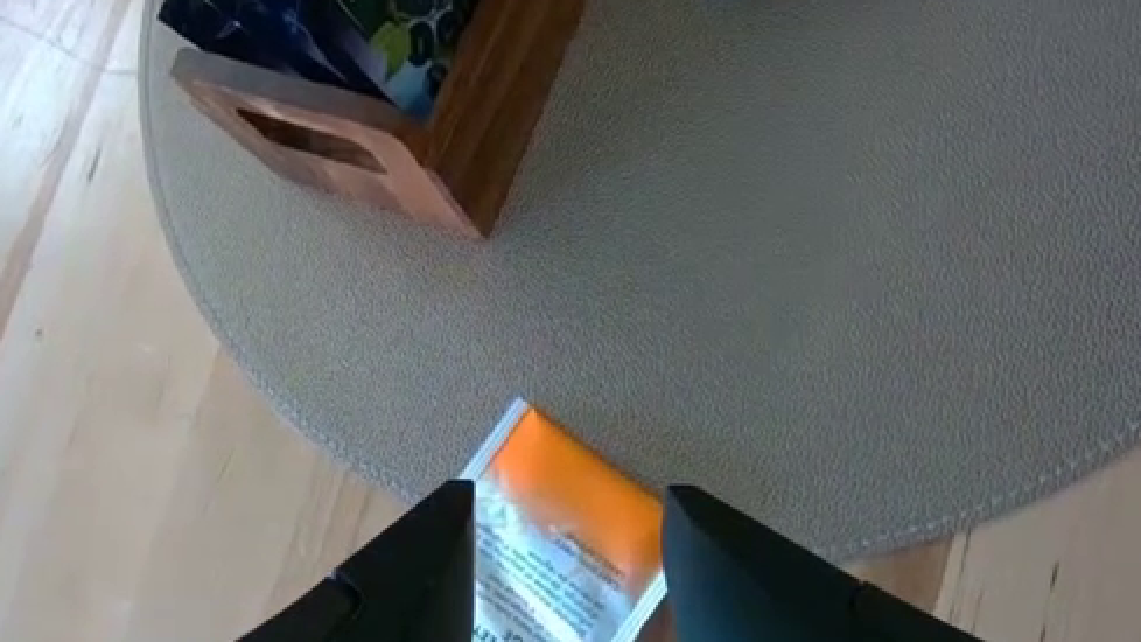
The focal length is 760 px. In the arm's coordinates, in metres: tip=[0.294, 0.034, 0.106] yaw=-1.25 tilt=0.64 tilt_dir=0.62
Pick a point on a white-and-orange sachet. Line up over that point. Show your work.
White-and-orange sachet: at (551, 577)
Going straight down, the gripper lands at: (632, 556)
Offset right in the image: about -0.022 m
Offset up in the image: about -0.005 m
Image right, in the arm's axes = (cos(yaw), sin(yaw)) = (cos(-1.25), sin(-1.25)) = (0.315, -0.949)
Image up, in the arm's axes = (-sin(yaw), cos(yaw)) = (0.949, 0.315)
Move = offset right * image right + offset up * image up = -0.022 * (0.315, -0.949) + (-0.005) * (0.949, 0.315) = (-0.012, 0.019) m
New position = tip + move = (0.294, 0.034) + (-0.012, 0.019) = (0.282, 0.053) m
Length of the move = sqrt((-0.012)^2 + 0.019^2) = 0.022 m
Lined up before the move (within 0.02 m)? 0.022 >= 0.02, so no
